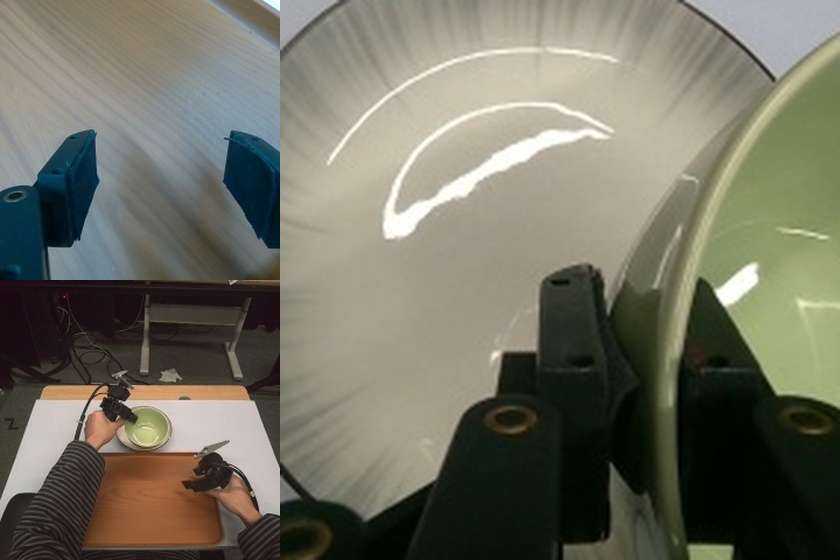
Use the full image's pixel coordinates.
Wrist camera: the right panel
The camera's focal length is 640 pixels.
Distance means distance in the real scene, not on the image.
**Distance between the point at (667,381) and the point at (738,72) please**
~24.6 cm

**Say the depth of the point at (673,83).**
~28.6 cm

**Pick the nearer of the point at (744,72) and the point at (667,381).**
The point at (667,381)

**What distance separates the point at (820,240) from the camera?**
~18.0 cm

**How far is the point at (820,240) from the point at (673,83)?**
~13.2 cm

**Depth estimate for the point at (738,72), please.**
~29.1 cm

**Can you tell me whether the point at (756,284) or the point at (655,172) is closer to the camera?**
The point at (756,284)

